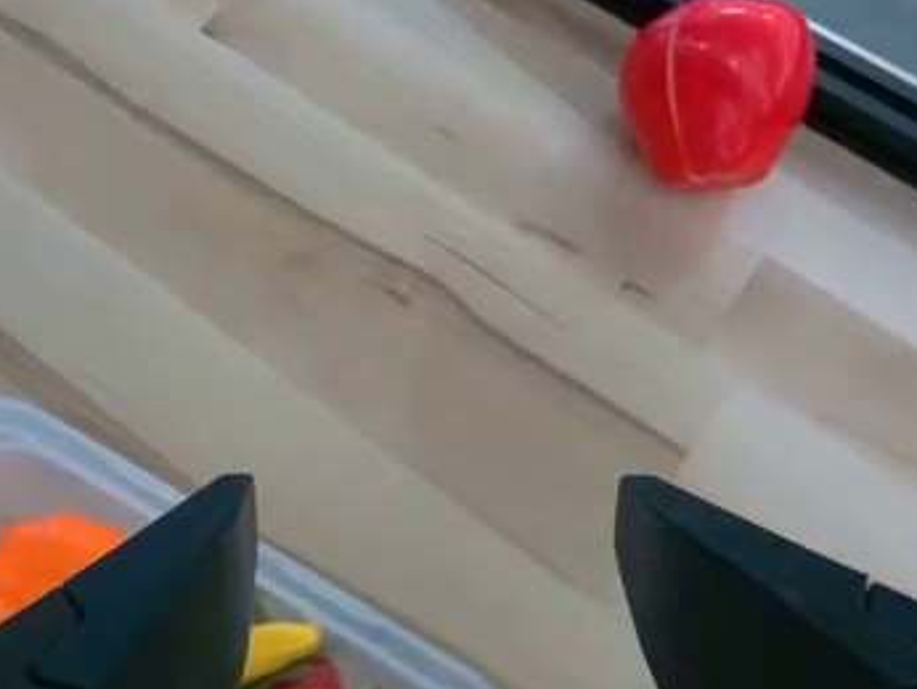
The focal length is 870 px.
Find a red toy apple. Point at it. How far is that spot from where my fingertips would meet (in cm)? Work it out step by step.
Where the fingertips would meet: at (463, 513), depth ≈ 10.9 cm
Red toy apple: at (719, 64), depth ≈ 26.2 cm
Forward = object depth − fingertip depth = 26.2 − 10.9 = 15.3 cm
Right of the fingertips ≈ 9.3 cm
Down from the fingertips ≈ -11.0 cm
Distance = √(forward² + right² + down²) = √(15.3² + 9.3² + (-11.0)²) = 21.0 cm
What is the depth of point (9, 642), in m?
0.064
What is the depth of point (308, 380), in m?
0.284
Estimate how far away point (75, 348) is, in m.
0.289
